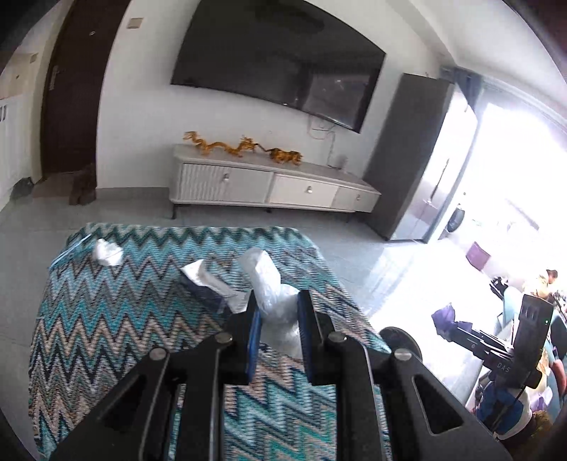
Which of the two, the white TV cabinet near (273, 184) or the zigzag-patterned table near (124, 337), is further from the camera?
Checking the white TV cabinet near (273, 184) against the zigzag-patterned table near (124, 337), the farther from the camera turns out to be the white TV cabinet.

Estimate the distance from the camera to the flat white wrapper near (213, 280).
By my estimate, the flat white wrapper near (213, 280) is 0.34m from the camera.

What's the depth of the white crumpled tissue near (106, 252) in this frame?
The white crumpled tissue near (106, 252) has a depth from the camera of 0.30m.

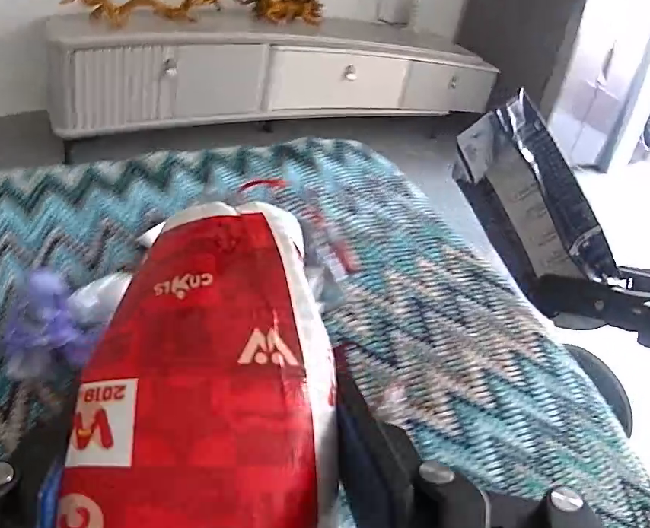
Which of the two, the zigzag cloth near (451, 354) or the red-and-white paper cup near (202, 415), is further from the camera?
Checking the zigzag cloth near (451, 354) against the red-and-white paper cup near (202, 415), the farther from the camera turns out to be the zigzag cloth.

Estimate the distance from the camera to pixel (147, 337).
By my estimate, pixel (147, 337) is 0.10m from the camera.

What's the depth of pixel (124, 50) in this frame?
Pixel (124, 50) has a depth from the camera of 1.05m.

